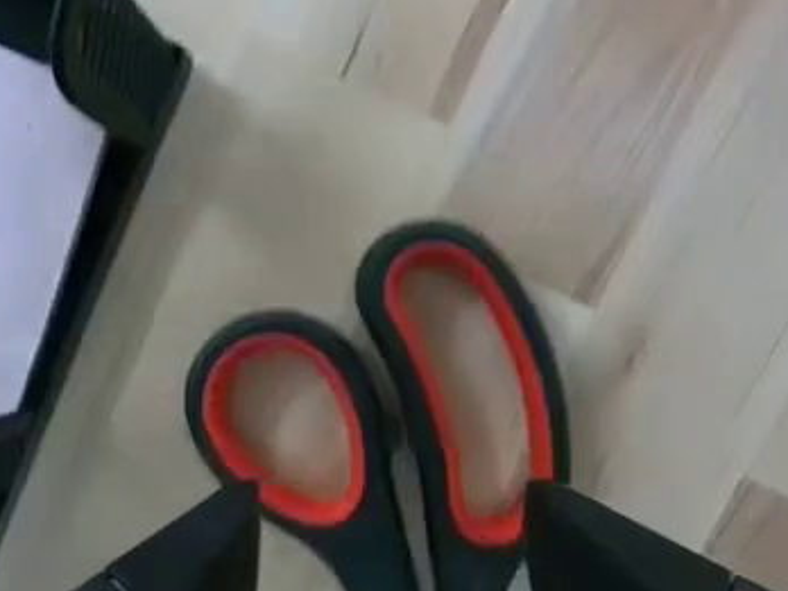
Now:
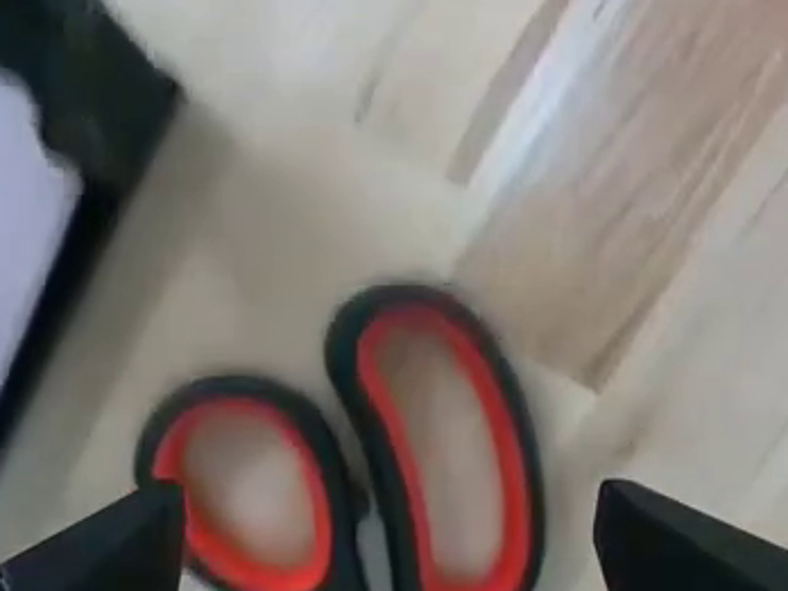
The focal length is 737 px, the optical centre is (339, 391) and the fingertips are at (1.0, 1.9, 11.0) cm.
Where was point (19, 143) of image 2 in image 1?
[48, 113]
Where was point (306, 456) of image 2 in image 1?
[340, 387]
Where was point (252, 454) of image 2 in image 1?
[290, 389]
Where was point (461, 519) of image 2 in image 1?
[488, 442]
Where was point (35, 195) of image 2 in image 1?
[66, 157]
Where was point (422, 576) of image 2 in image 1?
[452, 505]
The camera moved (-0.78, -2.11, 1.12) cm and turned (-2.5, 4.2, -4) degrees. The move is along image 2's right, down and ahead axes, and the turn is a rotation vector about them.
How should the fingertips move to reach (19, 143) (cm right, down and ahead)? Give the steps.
In image 1: (48, 113)
Lens distortion: small
Corrected for the turn = (48, 113) rotated by (2.5, -4.2, 4) degrees = (0, 43)
Shift in y = 43 - 143 = -100 px
Pixels from centre = 43 - 391 = -348 px
Depth = (focal length · move down - pixels from centre · move ahead) / shift = (737 · (-2.11) - (-348) · 1.12) / (-100) = (-1555.07 - (-389.76)) / (-100) = -1165.31 / (-100) = 11.7 cm
Right of the camera = (x - centre x) · depth / focal length = (19 - 339) · 11.7 / 737 = -5.1 cm
Down from the camera = (y - centre y) · depth / focal length = (143 - 391) · 11.7 / 737 = -3.9 cm
From the fingertips = (right, down, depth) - fingertips = (-5.1, -3.9, 11.7) - (1.0, 1.9, 11.0) = (-6.1, -5.8, 0.7) cm
Between the fingers? no
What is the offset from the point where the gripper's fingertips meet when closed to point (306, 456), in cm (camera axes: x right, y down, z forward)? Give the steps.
In image 1: (340, 387)
Lens distortion: small
Corrected for the turn = (340, 387) rotated by (2.5, -4.2, 4) degrees = (287, 353)
Shift in y = 353 - 456 = -103 px
Pixels from centre = 353 - 391 = -38 px
Depth = (focal length · move down - pixels from centre · move ahead) / shift = (737 · (-2.11) - (-38) · 1.12) / (-103) = (-1555.07 - (-42.56)) / (-103) = -1512.51 / (-103) = 14.7 cm
Right of the camera = (x - centre x) · depth / focal length = (306 - 339) · 14.7 / 737 = -0.7 cm
Down from the camera = (y - centre y) · depth / focal length = (456 - 391) · 14.7 / 737 = 1.3 cm
From the fingertips = (right, down, depth) - fingertips = (-0.7, 1.3, 14.7) - (1.0, 1.9, 11.0) = (-1.7, -0.6, 3.7) cm
Between the fingers? no
